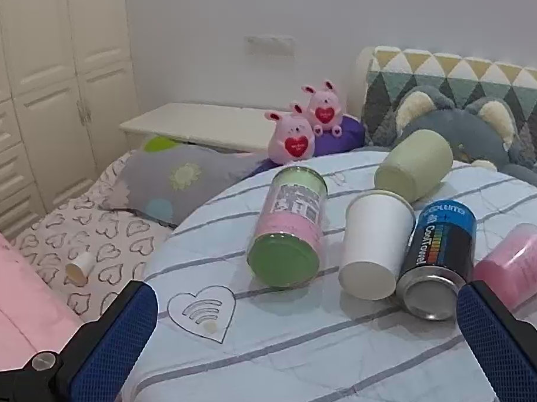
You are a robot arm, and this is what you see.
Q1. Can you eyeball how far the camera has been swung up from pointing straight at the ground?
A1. 59°.

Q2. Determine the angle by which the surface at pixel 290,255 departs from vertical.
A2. 3°.

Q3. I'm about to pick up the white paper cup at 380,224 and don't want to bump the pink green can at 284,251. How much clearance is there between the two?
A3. 0.8 inches.

